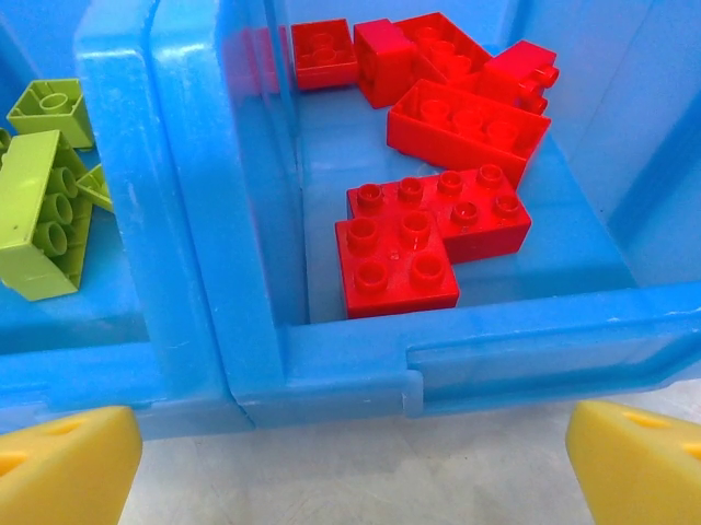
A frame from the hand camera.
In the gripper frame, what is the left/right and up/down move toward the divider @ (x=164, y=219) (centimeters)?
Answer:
3.3 cm left / 4.7 cm up.
